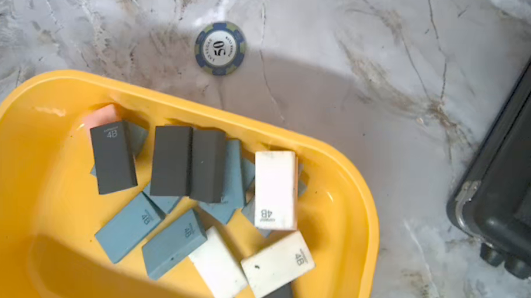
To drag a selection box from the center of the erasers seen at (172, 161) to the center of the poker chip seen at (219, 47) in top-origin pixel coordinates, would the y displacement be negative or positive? negative
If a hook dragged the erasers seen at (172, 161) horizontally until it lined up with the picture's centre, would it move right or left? right
